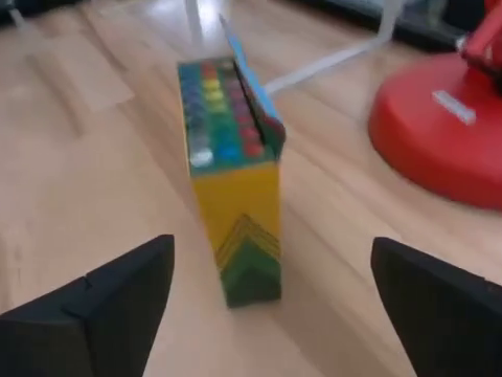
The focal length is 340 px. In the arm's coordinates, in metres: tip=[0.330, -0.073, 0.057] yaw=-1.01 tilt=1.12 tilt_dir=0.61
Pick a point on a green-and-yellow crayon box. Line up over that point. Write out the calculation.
Green-and-yellow crayon box: pixel (233, 167)
Where the gripper would land: (284, 333)
Gap right in the image ≈ -0.012 m
Gap up in the image ≈ 0.013 m
Image right, in the arm's axes = (cos(yaw), sin(yaw)) = (cos(-1.01), sin(-1.01)) = (0.532, -0.847)
Image up, in the arm's axes = (-sin(yaw), cos(yaw)) = (0.847, 0.532)
Move = gap right · image right + gap up · image up = -0.012 · (0.532, -0.847) + 0.013 · (0.847, 0.532) = (0.005, 0.017) m
New position = tip + move = (0.330, -0.073) + (0.005, 0.017) = (0.335, -0.056) m
Distance to move = √(0.005² + 0.017²) = 0.018 m
Lined up before the move (within 0.02 m)? 0.018 < 0.02, so yes
